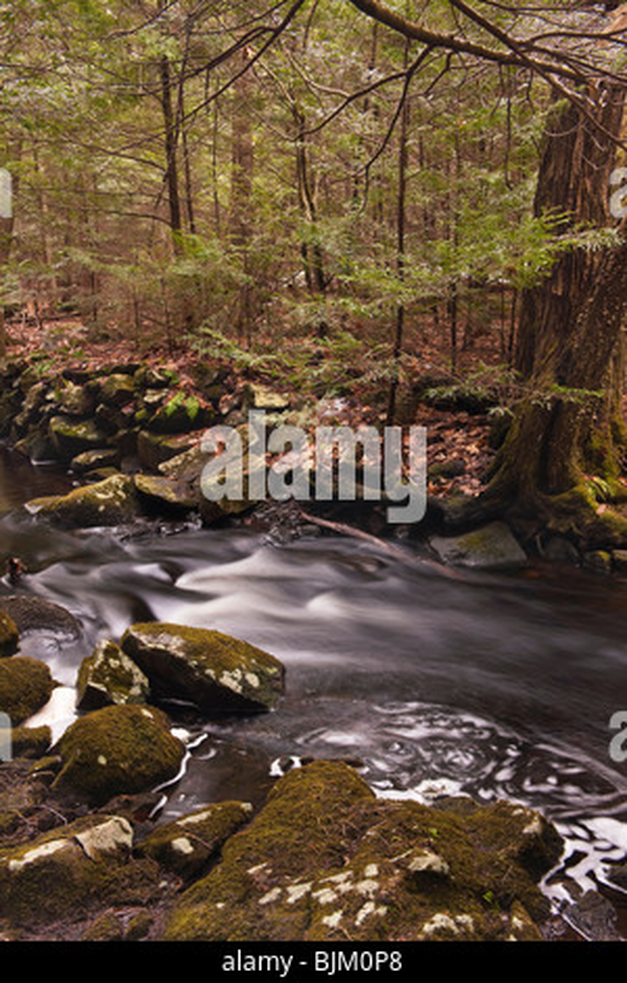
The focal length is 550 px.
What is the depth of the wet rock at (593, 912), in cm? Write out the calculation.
Opposite edges: (562, 915), (626, 915)
True size ≈ 32.0 cm
Apparent size = 626 - 562 = 64 px
Distance from the camera = focal length × true size / apparent size = 550 × 32.0 / 64 = 275.0 cm
